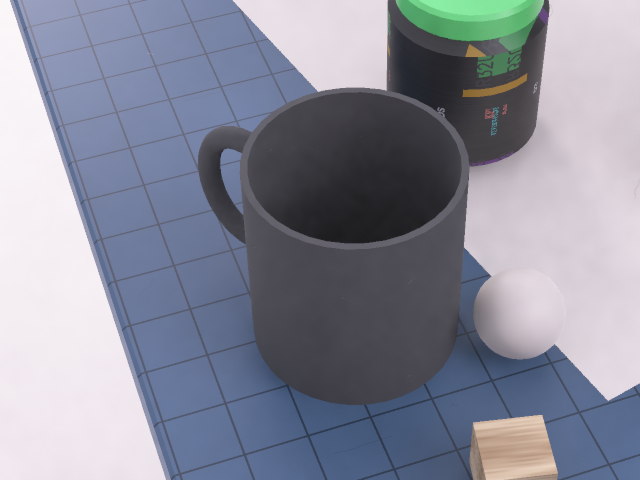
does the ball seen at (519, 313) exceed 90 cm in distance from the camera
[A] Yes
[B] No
[B]
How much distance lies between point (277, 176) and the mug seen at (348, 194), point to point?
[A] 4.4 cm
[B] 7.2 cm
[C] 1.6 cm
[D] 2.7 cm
[A]
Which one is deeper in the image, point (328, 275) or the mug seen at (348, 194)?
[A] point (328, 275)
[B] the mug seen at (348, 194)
[B]
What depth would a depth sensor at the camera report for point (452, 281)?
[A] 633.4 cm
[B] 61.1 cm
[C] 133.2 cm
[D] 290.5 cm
[B]
